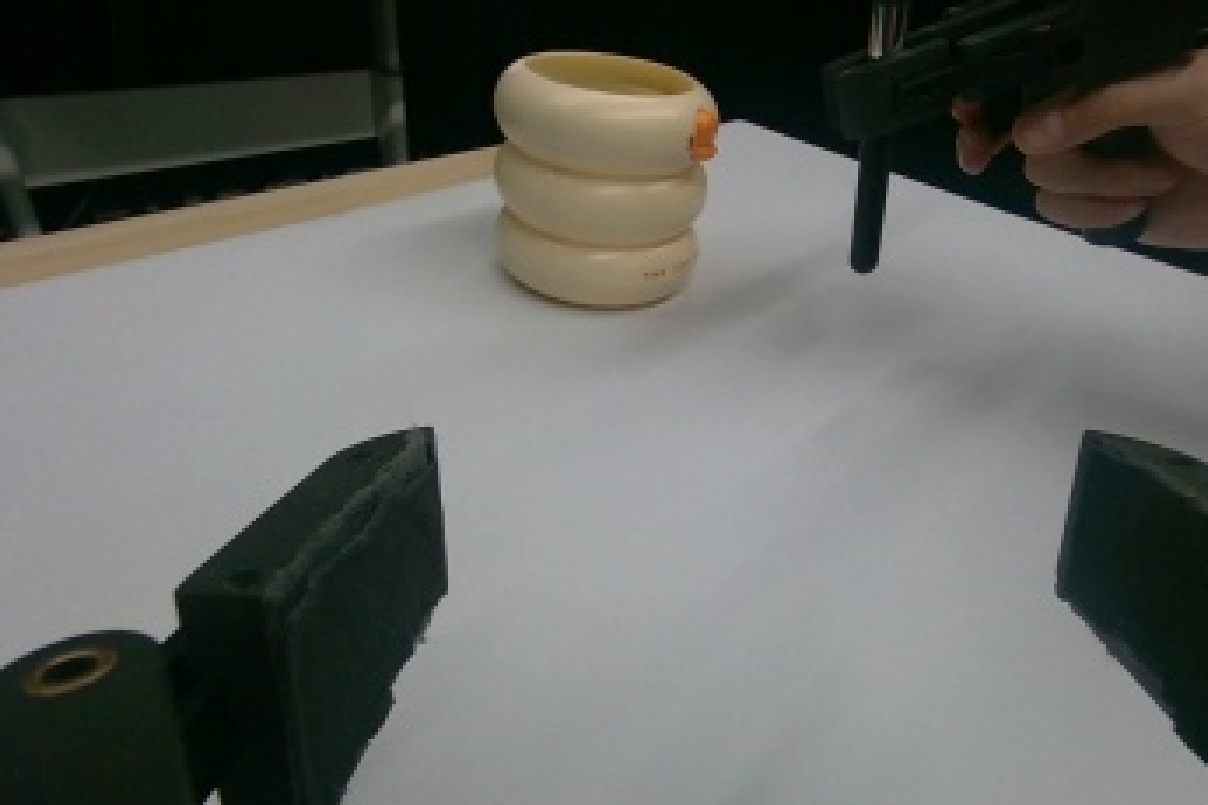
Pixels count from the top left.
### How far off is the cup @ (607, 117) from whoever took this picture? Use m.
0.315m

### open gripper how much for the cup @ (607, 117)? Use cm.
9.7cm

